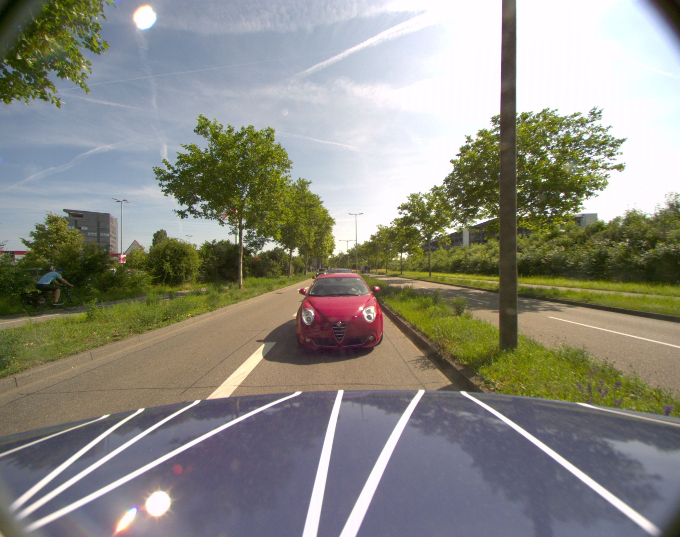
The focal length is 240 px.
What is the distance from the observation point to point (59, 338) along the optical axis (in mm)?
5162

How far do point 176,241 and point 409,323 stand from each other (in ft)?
65.8

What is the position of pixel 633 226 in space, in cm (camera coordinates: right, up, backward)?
(2566, 388, -2097)

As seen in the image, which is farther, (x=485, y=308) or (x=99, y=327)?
(x=485, y=308)

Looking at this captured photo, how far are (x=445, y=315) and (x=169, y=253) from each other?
20.6 m

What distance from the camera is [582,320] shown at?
7.62 m

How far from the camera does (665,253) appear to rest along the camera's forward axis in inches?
636

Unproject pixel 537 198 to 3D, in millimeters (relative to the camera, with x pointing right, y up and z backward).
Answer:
(11190, 4145, -13589)

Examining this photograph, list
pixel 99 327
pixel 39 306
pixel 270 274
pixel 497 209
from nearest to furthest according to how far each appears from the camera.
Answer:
pixel 99 327, pixel 39 306, pixel 497 209, pixel 270 274

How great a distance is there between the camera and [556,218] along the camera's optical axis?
13.1 m

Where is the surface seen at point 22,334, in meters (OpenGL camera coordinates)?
(-7.97, -1.59, -5.97)

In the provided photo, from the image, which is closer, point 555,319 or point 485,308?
point 555,319

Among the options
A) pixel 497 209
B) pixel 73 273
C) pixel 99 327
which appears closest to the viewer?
pixel 99 327

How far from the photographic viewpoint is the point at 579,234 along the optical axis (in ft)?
89.6

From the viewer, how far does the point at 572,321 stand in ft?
24.3

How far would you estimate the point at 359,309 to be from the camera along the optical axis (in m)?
4.67

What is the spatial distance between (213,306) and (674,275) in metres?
27.2

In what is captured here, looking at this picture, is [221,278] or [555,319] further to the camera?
[221,278]

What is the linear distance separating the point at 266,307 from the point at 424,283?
1777 centimetres

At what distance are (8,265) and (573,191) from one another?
25.0 m

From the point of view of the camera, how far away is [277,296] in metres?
15.1

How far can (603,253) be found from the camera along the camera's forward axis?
21.0 m

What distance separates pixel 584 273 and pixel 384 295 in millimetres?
23336
